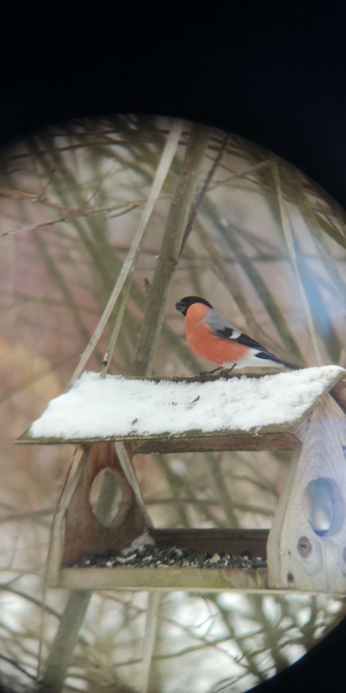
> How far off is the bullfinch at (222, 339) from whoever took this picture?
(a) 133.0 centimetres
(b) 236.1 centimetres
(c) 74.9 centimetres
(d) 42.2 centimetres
(a)
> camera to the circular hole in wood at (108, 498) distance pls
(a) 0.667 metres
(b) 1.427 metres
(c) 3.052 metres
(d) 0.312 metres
(b)
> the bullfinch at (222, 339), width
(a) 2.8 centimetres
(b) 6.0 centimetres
(b)
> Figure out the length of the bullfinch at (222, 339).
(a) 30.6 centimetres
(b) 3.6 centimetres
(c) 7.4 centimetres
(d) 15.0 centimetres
(d)
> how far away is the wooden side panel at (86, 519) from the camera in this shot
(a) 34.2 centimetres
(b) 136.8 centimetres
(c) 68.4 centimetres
(b)
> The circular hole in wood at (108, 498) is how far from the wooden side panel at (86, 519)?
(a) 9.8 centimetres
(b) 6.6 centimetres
(b)
